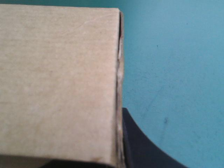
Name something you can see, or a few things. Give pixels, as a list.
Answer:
- board [59, 80]

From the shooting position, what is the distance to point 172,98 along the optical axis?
0.256 m

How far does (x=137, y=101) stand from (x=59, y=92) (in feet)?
0.634

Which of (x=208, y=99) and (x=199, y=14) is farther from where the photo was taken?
(x=199, y=14)

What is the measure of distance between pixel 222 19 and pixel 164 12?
0.107 meters

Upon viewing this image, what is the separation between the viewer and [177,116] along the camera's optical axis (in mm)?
244

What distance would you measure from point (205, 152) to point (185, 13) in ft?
0.815

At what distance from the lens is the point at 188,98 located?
0.838 feet

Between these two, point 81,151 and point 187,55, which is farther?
point 187,55

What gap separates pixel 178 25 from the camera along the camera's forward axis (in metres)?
0.324

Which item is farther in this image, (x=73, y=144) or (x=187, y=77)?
(x=187, y=77)

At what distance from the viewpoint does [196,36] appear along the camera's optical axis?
30.9cm

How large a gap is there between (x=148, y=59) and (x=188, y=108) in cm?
9.8

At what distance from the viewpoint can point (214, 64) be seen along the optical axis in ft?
0.920

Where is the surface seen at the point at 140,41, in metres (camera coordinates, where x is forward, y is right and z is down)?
(0.309, 0.051, -0.061)

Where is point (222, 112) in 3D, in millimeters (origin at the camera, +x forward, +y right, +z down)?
(243, 155, 51)

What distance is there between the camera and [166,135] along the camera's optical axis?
232 millimetres

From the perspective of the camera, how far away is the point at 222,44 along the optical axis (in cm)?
29.9
